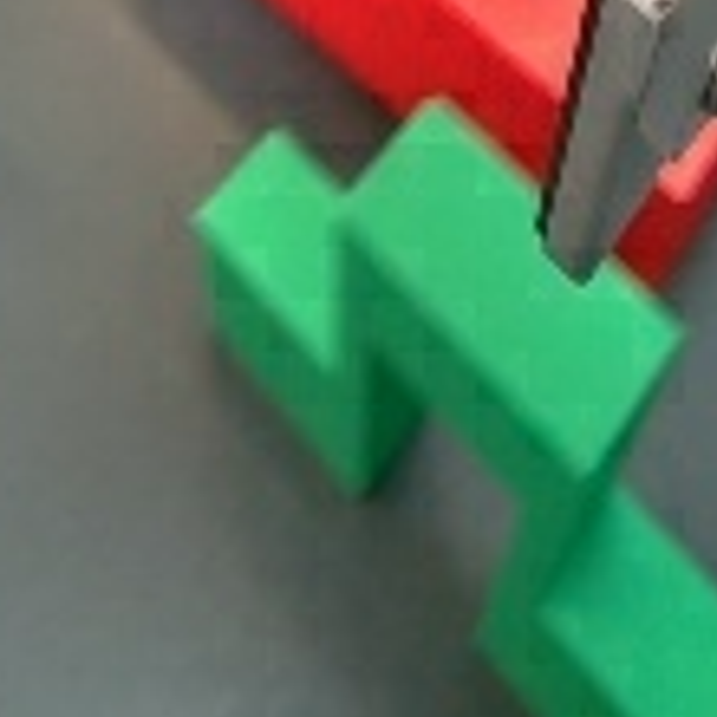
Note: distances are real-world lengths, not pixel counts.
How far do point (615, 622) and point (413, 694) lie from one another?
0.060 metres

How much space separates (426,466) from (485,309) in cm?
10.1

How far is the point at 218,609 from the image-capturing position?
273mm

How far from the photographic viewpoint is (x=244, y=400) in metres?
0.294

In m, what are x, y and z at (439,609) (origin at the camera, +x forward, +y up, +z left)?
(0.275, -0.049, -0.021)

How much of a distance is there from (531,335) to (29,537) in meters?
0.154

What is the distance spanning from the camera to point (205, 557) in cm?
27.8

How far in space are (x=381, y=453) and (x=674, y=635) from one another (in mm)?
82

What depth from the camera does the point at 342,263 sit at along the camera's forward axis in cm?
21.0

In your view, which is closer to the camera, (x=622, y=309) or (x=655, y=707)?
(x=622, y=309)

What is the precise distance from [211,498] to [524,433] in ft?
0.388

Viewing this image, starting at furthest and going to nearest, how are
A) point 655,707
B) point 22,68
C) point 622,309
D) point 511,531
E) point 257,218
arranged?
point 22,68, point 511,531, point 257,218, point 655,707, point 622,309

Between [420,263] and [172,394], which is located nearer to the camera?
[420,263]

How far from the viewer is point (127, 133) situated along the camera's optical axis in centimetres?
32.4

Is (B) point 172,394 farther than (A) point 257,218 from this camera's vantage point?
Yes

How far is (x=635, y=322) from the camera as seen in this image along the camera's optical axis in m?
0.192

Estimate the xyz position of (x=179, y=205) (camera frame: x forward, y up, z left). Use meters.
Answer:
(0.316, 0.036, 0.056)

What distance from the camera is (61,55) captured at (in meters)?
0.335

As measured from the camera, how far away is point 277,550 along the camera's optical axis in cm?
27.9

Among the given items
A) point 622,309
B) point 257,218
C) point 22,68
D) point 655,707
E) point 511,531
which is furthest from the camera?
point 22,68

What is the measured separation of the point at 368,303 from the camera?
21.2cm

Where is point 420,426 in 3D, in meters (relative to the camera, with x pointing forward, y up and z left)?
(0.293, -0.014, -0.017)

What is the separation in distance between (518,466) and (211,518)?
0.356ft
